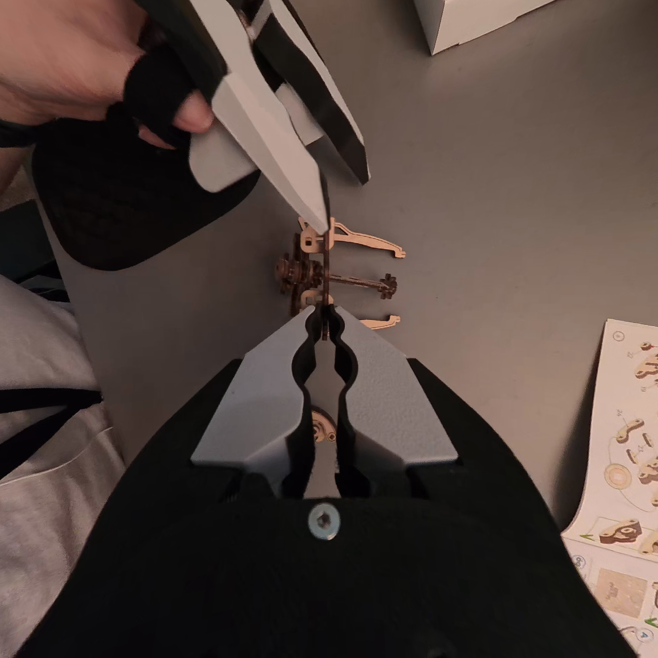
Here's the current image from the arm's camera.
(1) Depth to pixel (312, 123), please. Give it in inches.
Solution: Approx. 6.9 inches
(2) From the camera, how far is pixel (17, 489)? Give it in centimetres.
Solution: Approx. 16.4 centimetres
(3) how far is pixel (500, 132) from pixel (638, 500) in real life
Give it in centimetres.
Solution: Approx. 25.3 centimetres
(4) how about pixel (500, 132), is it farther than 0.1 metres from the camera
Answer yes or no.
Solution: Yes
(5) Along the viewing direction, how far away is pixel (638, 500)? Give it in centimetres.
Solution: Approx. 17.1 centimetres
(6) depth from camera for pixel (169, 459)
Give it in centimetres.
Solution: Approx. 6.5 centimetres
